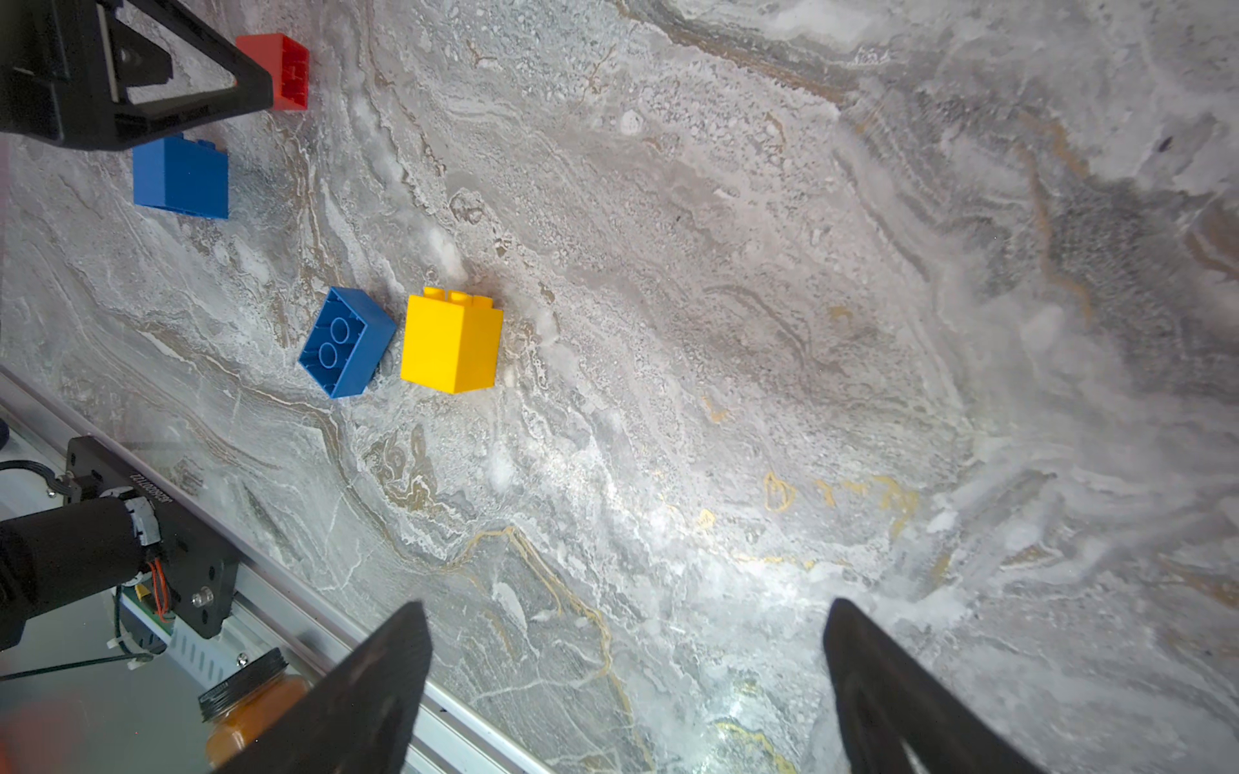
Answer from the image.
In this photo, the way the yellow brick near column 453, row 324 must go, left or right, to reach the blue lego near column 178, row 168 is left.
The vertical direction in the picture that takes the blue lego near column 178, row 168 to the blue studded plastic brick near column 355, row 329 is down.
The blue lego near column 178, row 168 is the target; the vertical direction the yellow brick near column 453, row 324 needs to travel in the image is up.
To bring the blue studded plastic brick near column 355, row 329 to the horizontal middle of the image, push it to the right.
